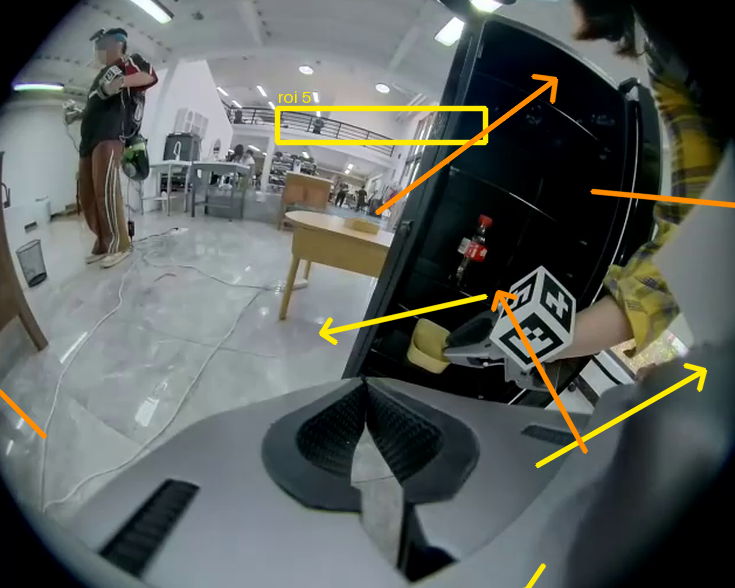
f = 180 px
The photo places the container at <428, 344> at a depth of 43.5 cm.
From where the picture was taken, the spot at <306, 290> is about 104.9 cm away.
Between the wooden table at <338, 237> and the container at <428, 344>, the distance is 44.4 cm.
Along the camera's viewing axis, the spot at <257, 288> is 90.7 cm out.
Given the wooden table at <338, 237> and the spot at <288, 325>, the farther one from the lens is the spot at <288, 325>.
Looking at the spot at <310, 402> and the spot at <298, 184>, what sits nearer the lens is the spot at <310, 402>.
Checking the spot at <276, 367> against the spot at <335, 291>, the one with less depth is the spot at <276, 367>.
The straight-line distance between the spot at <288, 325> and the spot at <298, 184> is 191.9 cm.
